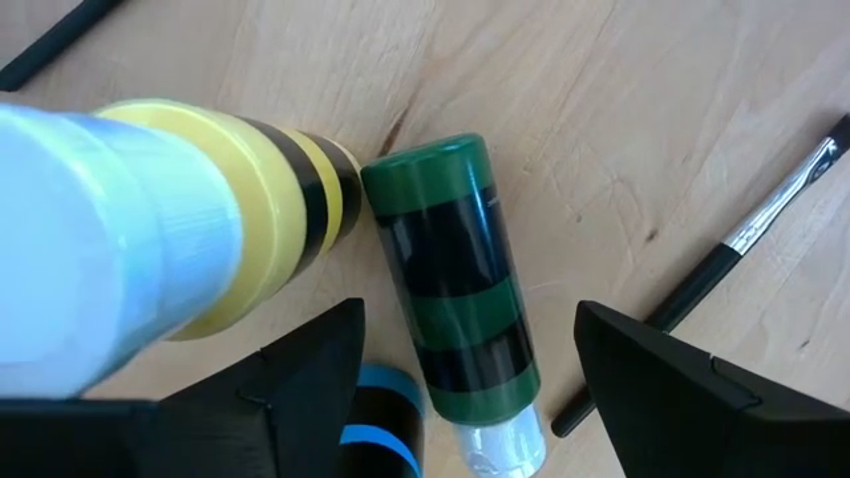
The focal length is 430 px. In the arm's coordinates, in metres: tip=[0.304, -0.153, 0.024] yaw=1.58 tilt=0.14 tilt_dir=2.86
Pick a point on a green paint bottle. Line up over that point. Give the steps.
Green paint bottle: pixel (456, 287)
Going straight down, the gripper lands at: (468, 318)
Offset right in the image ≈ -0.003 m
Offset up in the image ≈ 0.009 m
Image right, in the arm's axes = (cos(yaw), sin(yaw)) = (cos(1.58), sin(1.58)) = (-0.009, 1.000)
Image up, in the arm's axes = (-sin(yaw), cos(yaw)) = (-1.000, -0.009)
Move = offset right × image right + offset up × image up = -0.003 × (-0.009, 1.000) + 0.009 × (-1.000, -0.009) = (-0.009, -0.003) m
Goal = tip + move = (0.304, -0.153) + (-0.009, -0.003) = (0.295, -0.156) m
Distance to move = √((-0.009)² + (-0.003)²) = 0.009 m
Lined up before the move (within 0.02 m)? 0.009 < 0.02, so yes
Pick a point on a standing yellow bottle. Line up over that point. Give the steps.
Standing yellow bottle: pixel (234, 233)
Going straight down, the gripper lands at: (468, 318)
Offset right in the image ≈ -0.038 m
Offset up in the image ≈ 0.031 m
Image right, in the arm's axes = (cos(yaw), sin(yaw)) = (cos(1.58), sin(1.58)) = (-0.009, 1.000)
Image up, in the arm's axes = (-sin(yaw), cos(yaw)) = (-1.000, -0.009)
Move = offset right × image right + offset up × image up = -0.038 × (-0.009, 1.000) + 0.031 × (-1.000, -0.009) = (-0.031, -0.038) m
Goal = tip + move = (0.304, -0.153) + (-0.031, -0.038) = (0.273, -0.191) m
Distance to move = √((-0.031)² + (-0.038)²) = 0.049 m
Lined up before the move (within 0.02 m)? 0.049 ≥ 0.02, so no
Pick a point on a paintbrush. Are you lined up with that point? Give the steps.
Paintbrush: pixel (744, 239)
Going straight down, the gripper lands at: (468, 318)
Offset right in the image ≈ 0.089 m
Offset up in the image ≈ 0.015 m
Image right, in the arm's axes = (cos(yaw), sin(yaw)) = (cos(1.58), sin(1.58)) = (-0.009, 1.000)
Image up, in the arm's axes = (-sin(yaw), cos(yaw)) = (-1.000, -0.009)
Move = offset right × image right + offset up × image up = 0.089 × (-0.009, 1.000) + 0.015 × (-1.000, -0.009) = (-0.016, 0.089) m
Goal = tip + move = (0.304, -0.153) + (-0.016, 0.089) = (0.288, -0.064) m
Distance to move = √((-0.016)² + 0.089²) = 0.090 m
Lined up (within 0.02 m)? 0.090 ≥ 0.02, so no
